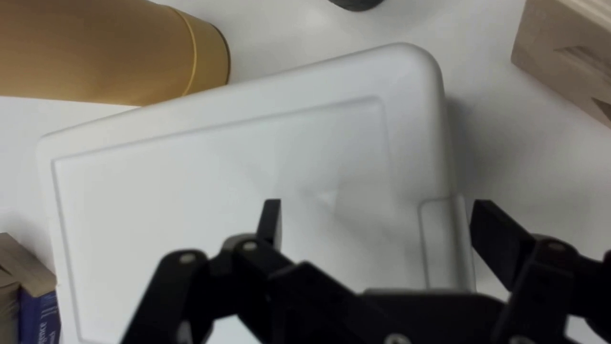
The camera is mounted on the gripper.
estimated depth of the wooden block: 14.4cm
